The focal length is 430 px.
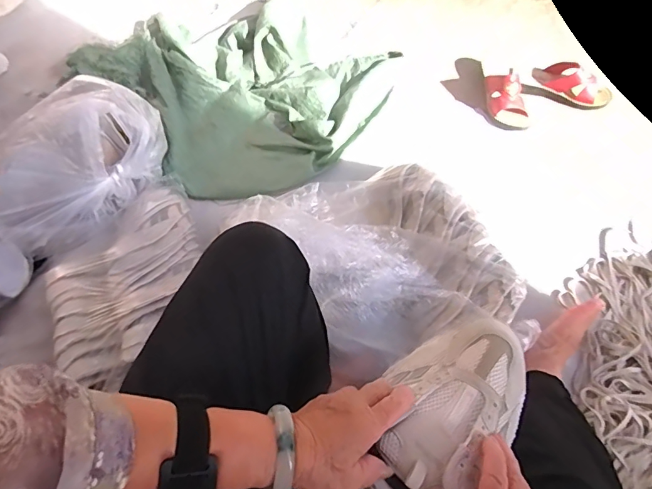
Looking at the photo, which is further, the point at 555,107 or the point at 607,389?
the point at 555,107

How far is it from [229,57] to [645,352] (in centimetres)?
112.9

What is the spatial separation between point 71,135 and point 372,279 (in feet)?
1.787

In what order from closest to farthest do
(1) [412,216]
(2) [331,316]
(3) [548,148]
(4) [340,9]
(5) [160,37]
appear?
1. (2) [331,316]
2. (1) [412,216]
3. (3) [548,148]
4. (5) [160,37]
5. (4) [340,9]

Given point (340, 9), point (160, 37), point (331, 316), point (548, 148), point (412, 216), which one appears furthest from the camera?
point (340, 9)

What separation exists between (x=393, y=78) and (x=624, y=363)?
0.795m

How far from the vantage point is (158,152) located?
921 mm

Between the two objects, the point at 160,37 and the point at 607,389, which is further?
the point at 160,37

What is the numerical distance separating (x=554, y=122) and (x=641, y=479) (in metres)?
0.761

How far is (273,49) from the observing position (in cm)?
109.3

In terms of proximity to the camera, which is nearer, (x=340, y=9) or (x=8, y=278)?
(x=8, y=278)

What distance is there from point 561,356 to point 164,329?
64.4 centimetres

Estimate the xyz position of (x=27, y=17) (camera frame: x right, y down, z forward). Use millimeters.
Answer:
(-890, -676, 1284)

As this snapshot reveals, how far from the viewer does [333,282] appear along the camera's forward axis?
0.683 metres

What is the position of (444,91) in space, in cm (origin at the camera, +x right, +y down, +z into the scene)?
(30.0, -38.7, 109.4)

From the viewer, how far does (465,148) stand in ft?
3.357

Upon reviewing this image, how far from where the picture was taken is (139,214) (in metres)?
0.794

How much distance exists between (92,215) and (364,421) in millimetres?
678

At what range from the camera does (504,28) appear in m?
1.201

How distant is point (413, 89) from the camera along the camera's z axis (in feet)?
3.559

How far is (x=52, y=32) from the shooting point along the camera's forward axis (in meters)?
1.244

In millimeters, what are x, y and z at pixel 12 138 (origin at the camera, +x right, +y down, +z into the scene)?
(-528, -178, 727)

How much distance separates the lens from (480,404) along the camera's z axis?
1.319ft
